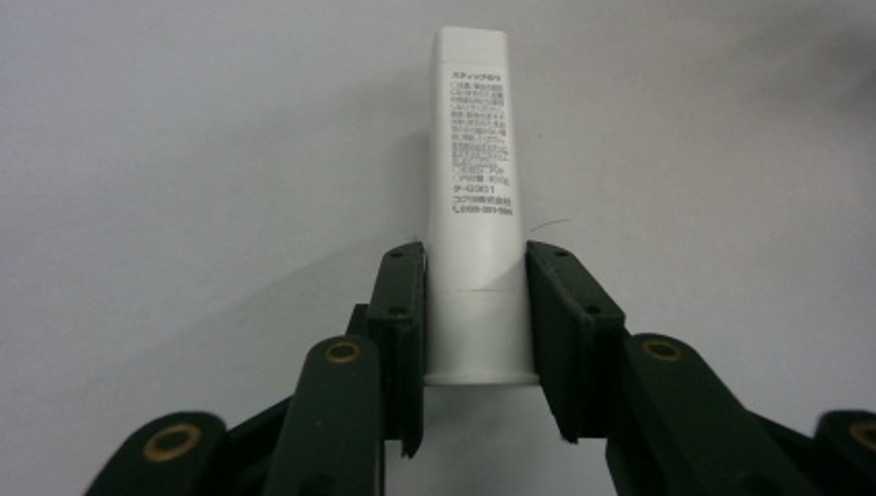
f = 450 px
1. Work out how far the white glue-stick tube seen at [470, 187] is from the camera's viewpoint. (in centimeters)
8.7 centimeters
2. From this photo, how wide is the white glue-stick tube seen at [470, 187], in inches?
0.7 inches
